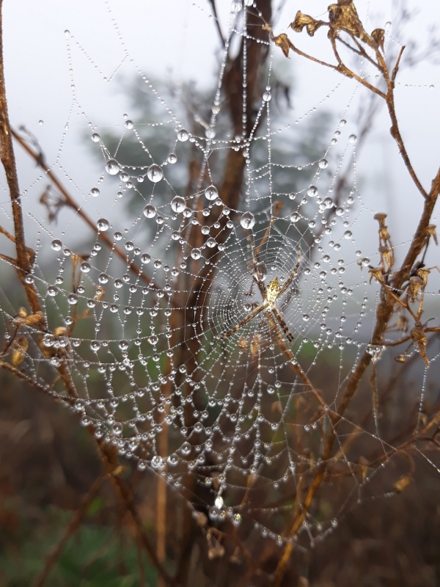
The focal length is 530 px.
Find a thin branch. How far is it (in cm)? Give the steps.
Pixel: (80, 210)
Endpoints: (11, 130), (153, 288)
Apparent size = √((153 − 11)² + (288 − 130)²) = 212 px
True size ≈ 7.0 cm
Depth = focal length × true size / apparent size = 530 × 7.0 / 212 = 17.5 cm
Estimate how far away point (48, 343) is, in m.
0.15
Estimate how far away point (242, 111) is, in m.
0.20
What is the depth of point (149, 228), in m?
0.21
